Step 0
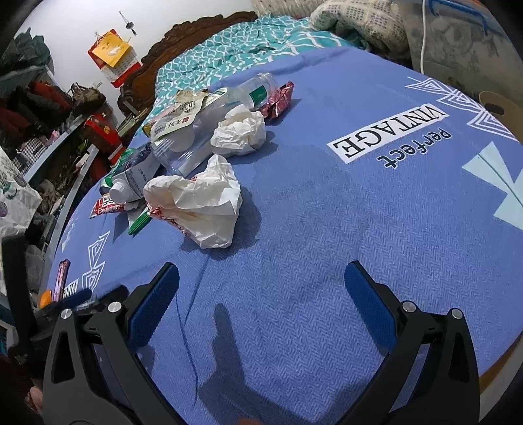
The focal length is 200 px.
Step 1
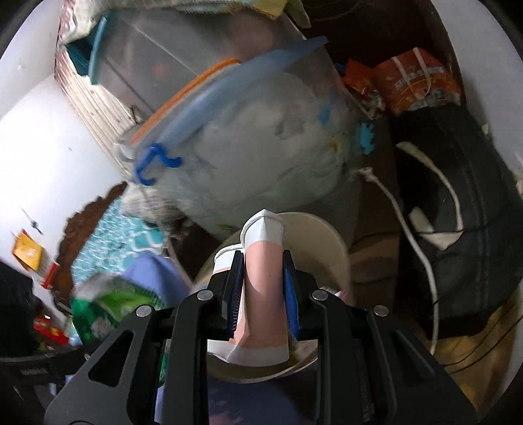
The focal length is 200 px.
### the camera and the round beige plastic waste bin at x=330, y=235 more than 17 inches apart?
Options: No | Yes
No

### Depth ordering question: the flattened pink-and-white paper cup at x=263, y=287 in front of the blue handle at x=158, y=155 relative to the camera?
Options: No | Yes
Yes

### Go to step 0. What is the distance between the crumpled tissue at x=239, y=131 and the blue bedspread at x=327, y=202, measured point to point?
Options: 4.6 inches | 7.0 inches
4.6 inches

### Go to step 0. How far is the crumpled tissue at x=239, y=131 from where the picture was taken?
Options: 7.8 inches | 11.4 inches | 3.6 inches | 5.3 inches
7.8 inches

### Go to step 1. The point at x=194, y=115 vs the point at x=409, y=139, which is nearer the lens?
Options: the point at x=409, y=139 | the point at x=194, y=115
the point at x=194, y=115

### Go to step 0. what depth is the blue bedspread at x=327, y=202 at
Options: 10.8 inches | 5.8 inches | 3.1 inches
5.8 inches

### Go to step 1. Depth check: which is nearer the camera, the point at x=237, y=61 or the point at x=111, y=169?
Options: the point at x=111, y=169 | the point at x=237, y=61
the point at x=237, y=61

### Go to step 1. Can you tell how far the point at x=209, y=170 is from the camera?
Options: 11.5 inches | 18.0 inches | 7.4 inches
11.5 inches

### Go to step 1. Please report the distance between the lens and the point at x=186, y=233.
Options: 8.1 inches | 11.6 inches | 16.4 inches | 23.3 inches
23.3 inches

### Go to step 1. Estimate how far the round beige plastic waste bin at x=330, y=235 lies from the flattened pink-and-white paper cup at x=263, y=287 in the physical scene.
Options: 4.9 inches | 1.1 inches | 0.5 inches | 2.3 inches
4.9 inches

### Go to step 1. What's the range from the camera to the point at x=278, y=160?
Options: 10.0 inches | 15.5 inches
10.0 inches

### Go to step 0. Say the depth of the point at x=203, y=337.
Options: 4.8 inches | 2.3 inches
4.8 inches

